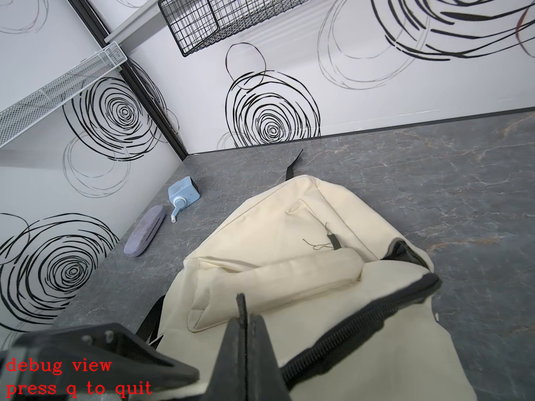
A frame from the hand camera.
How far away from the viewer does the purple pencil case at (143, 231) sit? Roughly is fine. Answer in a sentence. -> It's 58 centimeters away.
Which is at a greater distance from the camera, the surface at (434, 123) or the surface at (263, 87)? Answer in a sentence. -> The surface at (263, 87) is deeper.
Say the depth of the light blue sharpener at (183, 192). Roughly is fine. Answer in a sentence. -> I'd estimate 62 centimeters.
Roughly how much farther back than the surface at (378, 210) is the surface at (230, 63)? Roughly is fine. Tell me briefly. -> 21 centimeters farther.
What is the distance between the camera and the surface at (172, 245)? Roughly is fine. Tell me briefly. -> 55 centimeters from the camera.
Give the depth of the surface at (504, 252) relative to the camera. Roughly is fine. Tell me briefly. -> Close to 32 centimeters.
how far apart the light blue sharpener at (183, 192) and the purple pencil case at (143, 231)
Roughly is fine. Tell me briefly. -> Roughly 14 centimeters in a straight line.
